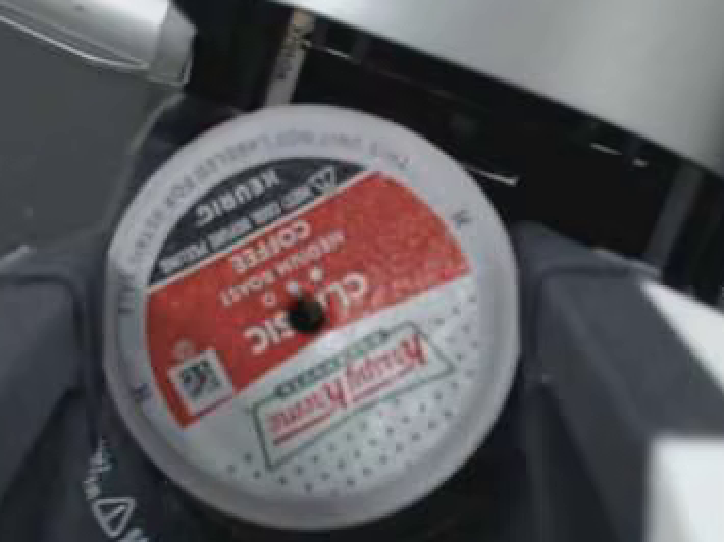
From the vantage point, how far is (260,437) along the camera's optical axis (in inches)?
4.63

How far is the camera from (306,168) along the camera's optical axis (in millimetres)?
121

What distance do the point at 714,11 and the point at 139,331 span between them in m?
0.095

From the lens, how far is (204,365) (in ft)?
0.391

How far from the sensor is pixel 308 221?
12.1 centimetres

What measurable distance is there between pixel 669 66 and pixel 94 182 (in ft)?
0.486

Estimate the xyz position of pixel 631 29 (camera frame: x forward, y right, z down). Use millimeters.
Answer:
(169, 34, -31)

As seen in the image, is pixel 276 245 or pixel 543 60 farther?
pixel 543 60

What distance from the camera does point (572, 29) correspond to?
0.545 feet

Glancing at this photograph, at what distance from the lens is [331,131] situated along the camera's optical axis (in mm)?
122

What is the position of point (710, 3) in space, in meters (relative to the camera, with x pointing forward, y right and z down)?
(0.174, 0.046, -0.035)

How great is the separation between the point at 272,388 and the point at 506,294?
0.075ft

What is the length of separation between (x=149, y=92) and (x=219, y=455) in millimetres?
155

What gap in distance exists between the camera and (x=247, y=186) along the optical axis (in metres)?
0.122

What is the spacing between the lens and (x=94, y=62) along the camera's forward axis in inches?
10.43

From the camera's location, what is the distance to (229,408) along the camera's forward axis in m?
0.118

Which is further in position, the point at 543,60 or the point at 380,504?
the point at 543,60

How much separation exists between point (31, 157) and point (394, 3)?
144 mm

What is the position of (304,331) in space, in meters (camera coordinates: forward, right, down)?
(0.119, -0.005, 0.006)

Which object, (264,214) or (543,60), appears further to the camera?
(543,60)
